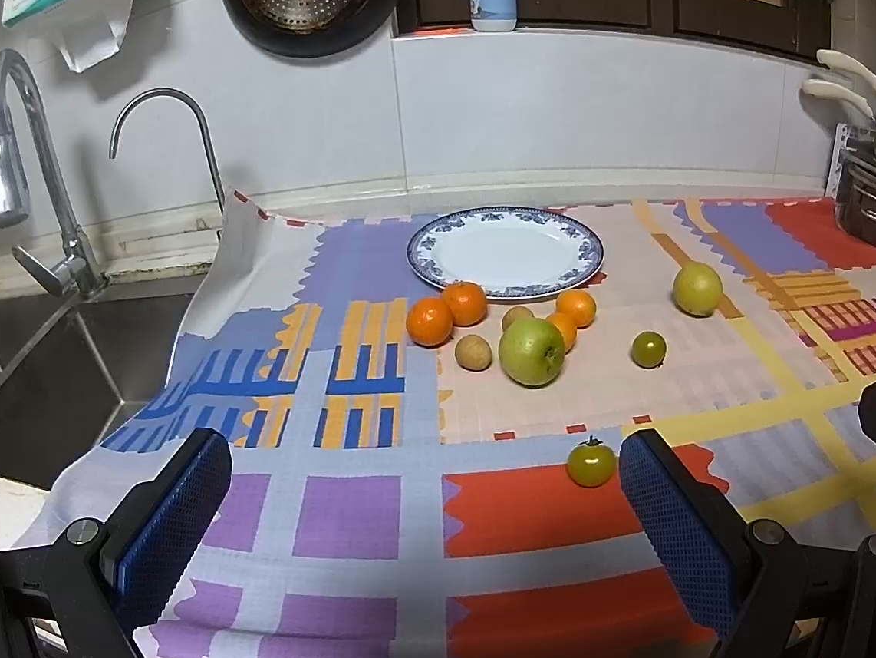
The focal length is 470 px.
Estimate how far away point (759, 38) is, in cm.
52.7
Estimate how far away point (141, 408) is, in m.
0.40
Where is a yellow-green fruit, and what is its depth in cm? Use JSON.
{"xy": [697, 289], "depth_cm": 37.9}
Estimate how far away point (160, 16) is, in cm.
47.6
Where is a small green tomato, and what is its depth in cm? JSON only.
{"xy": [647, 349], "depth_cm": 33.8}
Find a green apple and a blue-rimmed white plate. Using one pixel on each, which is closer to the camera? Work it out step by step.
Green apple: pixel (531, 351), depth ≈ 32.3 cm
Blue-rimmed white plate: pixel (505, 253), depth ≈ 52.6 cm
Depths: 32.3 < 52.6
Closer to the camera: green apple
